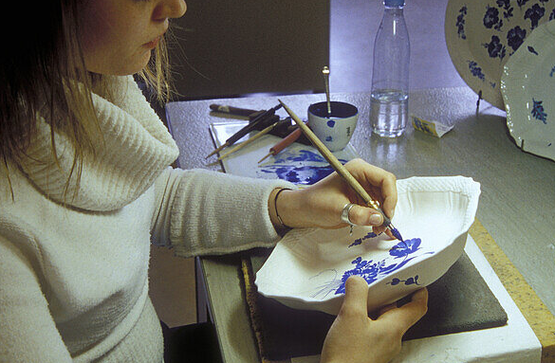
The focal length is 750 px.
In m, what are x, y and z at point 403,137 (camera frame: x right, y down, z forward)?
(0.23, -0.08, 1.35)

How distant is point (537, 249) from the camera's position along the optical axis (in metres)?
0.98

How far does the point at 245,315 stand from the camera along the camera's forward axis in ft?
2.88

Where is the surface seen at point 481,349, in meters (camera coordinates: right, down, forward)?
(0.21, 0.17, 0.77)

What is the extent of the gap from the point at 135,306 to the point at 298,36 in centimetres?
184

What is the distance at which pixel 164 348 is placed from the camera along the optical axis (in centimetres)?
114

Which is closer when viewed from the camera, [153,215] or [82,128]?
[82,128]

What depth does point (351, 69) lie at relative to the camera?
12.3 feet

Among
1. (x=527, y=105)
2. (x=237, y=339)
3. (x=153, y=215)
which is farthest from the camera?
(x=527, y=105)

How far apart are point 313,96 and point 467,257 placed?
724 millimetres

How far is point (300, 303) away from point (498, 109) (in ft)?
2.68

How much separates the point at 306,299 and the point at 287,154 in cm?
48

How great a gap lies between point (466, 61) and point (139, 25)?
32.8 inches

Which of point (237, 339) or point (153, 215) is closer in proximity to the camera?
point (237, 339)

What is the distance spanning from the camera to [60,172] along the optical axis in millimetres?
758

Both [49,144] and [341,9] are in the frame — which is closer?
[49,144]

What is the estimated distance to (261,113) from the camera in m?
1.36

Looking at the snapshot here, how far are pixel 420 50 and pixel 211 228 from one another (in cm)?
319

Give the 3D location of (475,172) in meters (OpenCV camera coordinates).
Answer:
(0.32, -0.02, 1.21)

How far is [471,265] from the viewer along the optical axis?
0.90 meters

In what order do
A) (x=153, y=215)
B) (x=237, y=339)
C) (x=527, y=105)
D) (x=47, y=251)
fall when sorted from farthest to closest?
1. (x=527, y=105)
2. (x=153, y=215)
3. (x=237, y=339)
4. (x=47, y=251)

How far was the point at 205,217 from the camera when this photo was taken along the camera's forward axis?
1026mm

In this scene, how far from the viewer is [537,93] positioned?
125 cm
